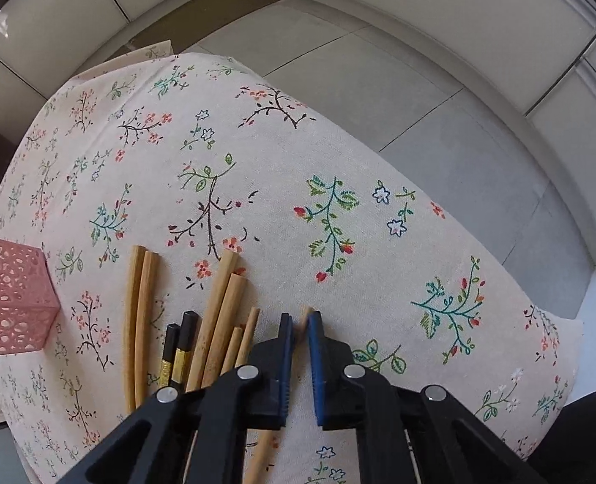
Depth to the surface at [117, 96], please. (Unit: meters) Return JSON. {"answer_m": 0.172}
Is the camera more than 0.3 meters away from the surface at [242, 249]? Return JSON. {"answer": false}
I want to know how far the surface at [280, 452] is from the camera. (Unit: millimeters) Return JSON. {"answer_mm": 107}
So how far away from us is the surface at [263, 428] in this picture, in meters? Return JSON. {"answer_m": 0.063}
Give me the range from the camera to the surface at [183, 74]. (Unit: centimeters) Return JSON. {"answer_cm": 16.4}
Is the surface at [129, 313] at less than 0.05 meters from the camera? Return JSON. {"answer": false}
